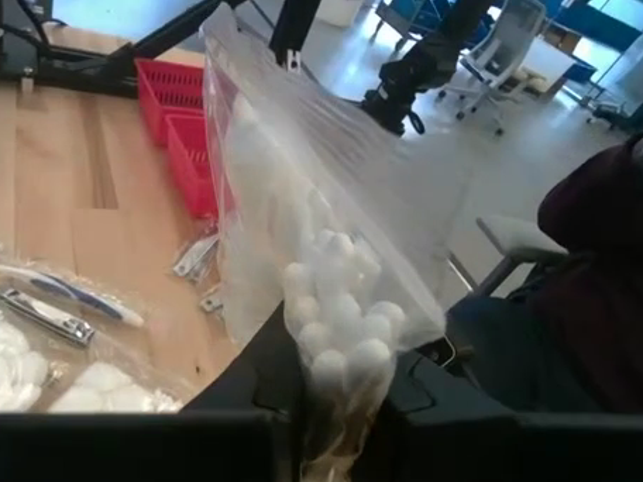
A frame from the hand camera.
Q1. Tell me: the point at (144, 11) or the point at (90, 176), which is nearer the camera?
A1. The point at (90, 176) is in front.

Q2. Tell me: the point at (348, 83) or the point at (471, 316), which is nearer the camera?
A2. The point at (471, 316) is in front.

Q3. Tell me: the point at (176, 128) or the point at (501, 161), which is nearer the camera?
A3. The point at (176, 128) is in front.

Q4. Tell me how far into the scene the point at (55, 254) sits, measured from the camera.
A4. It's roughly 13.9 in from the lens.

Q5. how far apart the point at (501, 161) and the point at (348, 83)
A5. Around 51.9 in.

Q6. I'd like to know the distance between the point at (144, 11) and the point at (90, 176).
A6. Around 115.0 in.

